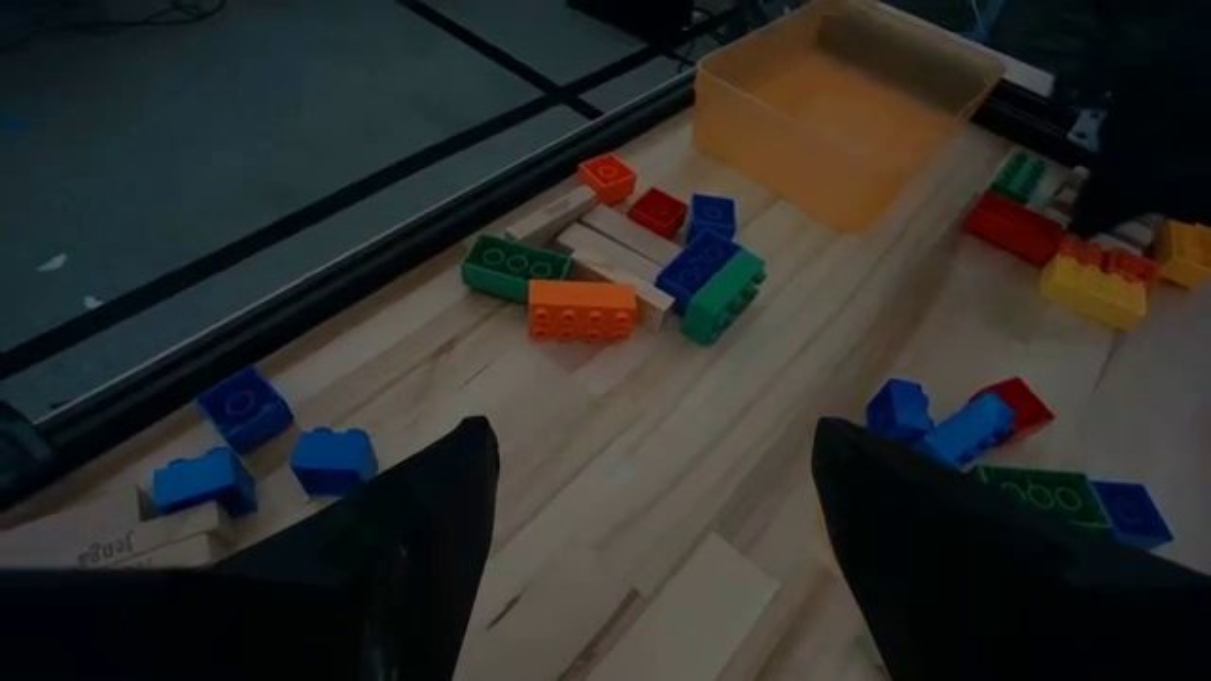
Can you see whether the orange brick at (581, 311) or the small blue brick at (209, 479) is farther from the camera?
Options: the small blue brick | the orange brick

the orange brick

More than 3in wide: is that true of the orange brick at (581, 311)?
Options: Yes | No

No

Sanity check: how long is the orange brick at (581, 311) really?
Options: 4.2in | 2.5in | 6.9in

2.5in

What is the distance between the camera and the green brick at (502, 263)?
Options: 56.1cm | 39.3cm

39.3cm

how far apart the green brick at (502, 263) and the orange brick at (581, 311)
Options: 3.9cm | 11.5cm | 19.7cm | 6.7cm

6.7cm

